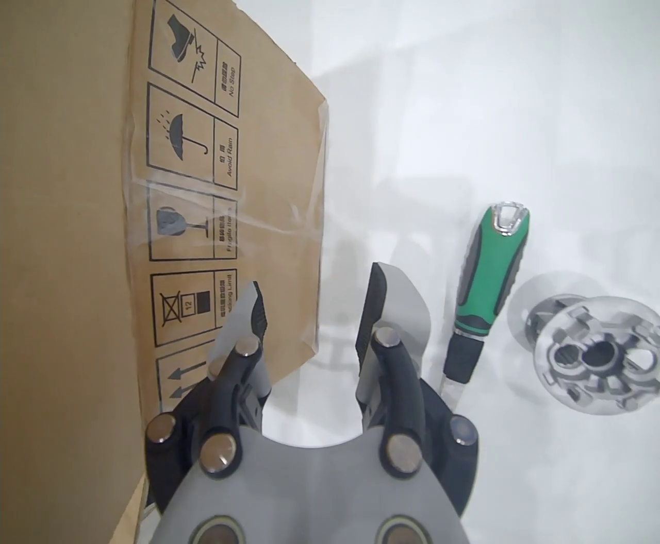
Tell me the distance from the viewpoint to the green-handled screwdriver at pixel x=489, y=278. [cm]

15.6 cm.

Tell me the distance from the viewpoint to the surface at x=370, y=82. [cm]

19.5 cm.

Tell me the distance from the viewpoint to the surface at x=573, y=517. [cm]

16.0 cm.

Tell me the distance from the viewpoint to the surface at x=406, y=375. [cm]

7.2 cm.

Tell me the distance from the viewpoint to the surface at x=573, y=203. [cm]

14.3 cm.

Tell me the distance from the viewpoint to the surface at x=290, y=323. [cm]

21.2 cm.

